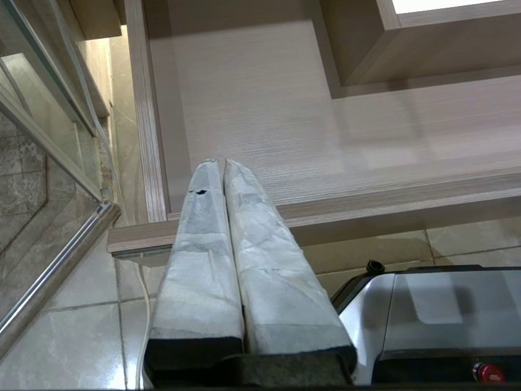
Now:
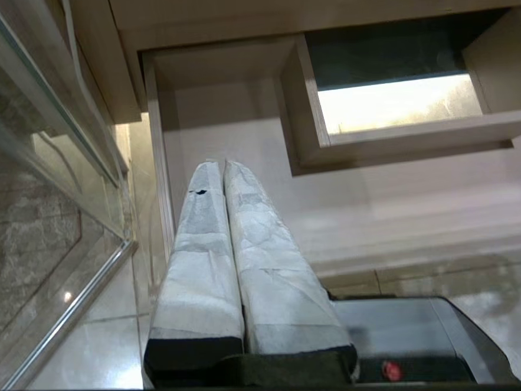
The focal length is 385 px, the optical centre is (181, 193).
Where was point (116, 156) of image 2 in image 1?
[87, 87]
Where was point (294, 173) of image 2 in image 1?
[334, 95]
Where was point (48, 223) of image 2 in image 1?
[5, 183]
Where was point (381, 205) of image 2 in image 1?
[460, 138]
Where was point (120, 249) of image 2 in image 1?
[95, 214]
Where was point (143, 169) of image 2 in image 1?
[128, 116]
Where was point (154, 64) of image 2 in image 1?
out of view
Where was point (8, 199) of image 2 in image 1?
out of view
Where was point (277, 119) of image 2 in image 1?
[307, 23]
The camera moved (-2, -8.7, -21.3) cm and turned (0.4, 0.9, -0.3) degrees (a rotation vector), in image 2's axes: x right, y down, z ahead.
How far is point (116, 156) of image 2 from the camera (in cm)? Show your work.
In image 1: (87, 87)
Lens distortion: small
Corrected for the turn = (87, 87) rotated by (-0.4, -0.9, 0.3) degrees = (81, 89)
Disparity in y = 89 − 156 = -67 px
Pixels from centre = 89 − 193 = -104 px
Depth = (focal length × move down − pixels from centre × move ahead) ÷ disparity = (385 × (-8.7) − (-104) × (-21.3)) ÷ (-67) = (-3349.5 − 2215.2) ÷ (-67) = -5564.7 ÷ (-67) = 83.1 cm
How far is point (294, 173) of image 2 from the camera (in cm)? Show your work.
In image 1: (334, 95)
Lens distortion: small
Corrected for the turn = (334, 95) rotated by (-0.4, -0.9, 0.3) degrees = (327, 99)
Disparity in y = 99 − 173 = -74 px
Pixels from centre = 99 − 193 = -94 px
Depth = (focal length × move down − pixels from centre × move ahead) ÷ disparity = (385 × (-8.7) − (-94) × (-21.3)) ÷ (-74) = (-3349.5 − 2002.2) ÷ (-74) = -5351.7 ÷ (-74) = 72.3 cm
